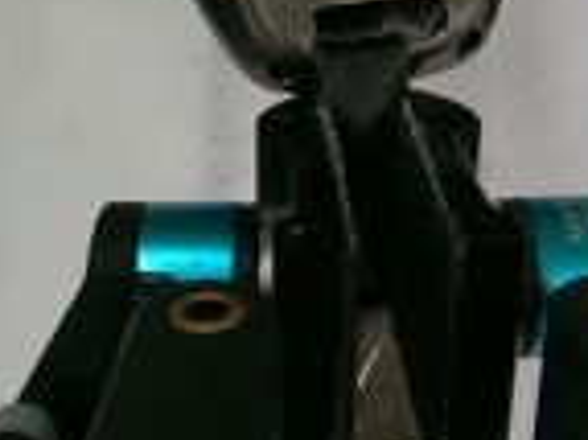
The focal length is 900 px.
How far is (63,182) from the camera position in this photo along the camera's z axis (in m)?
0.227

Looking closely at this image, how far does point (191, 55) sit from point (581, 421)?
0.188m

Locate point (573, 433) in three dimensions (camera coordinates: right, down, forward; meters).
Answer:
(0.022, 0.017, 0.072)

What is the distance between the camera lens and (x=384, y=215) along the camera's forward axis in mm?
94

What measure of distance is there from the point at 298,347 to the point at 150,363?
19 millimetres

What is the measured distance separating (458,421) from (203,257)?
2.7 centimetres

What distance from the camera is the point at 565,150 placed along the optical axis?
24.6 centimetres

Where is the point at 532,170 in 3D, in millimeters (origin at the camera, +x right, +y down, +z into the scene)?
(64, -14, 243)

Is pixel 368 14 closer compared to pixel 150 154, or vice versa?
pixel 368 14

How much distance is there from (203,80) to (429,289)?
0.166 metres

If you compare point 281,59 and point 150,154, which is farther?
point 150,154

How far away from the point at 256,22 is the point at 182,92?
0.156 m

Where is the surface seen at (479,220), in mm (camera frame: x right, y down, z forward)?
(16, 0, 78)

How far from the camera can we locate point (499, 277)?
77mm

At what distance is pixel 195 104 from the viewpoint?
0.776ft

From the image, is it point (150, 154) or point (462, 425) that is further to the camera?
point (150, 154)

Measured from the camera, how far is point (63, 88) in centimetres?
23.3

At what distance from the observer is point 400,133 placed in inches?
3.54

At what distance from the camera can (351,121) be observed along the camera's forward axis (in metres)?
0.090

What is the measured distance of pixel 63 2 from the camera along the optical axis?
9.43 inches
